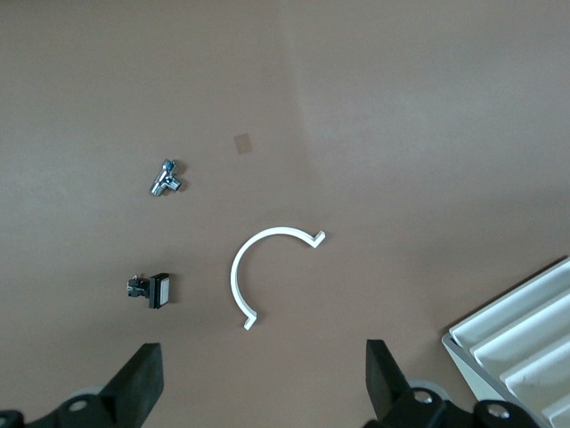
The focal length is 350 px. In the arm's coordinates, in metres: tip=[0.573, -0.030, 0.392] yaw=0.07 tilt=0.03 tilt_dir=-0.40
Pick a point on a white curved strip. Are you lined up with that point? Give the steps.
White curved strip: pixel (276, 231)
Where the gripper would land: (275, 232)
Offset right in the image ~ 0.002 m
Offset up in the image ~ 0.002 m
Image right, in the arm's axes = (cos(yaw), sin(yaw)) = (cos(0.07), sin(0.07)) = (0.998, 0.070)
Image up, in the arm's axes = (-sin(yaw), cos(yaw)) = (-0.070, 0.998)
Move = offset right * image right + offset up * image up = 0.002 * (0.998, 0.070) + 0.002 * (-0.070, 0.998) = (0.002, 0.002) m
Target = tip + move = (0.573, -0.030) + (0.002, 0.002) = (0.575, -0.028) m
Length of the move = sqrt(0.002**2 + 0.002**2) = 0.003 m
Lined up (within 0.02 m)? 0.003 < 0.02, so yes
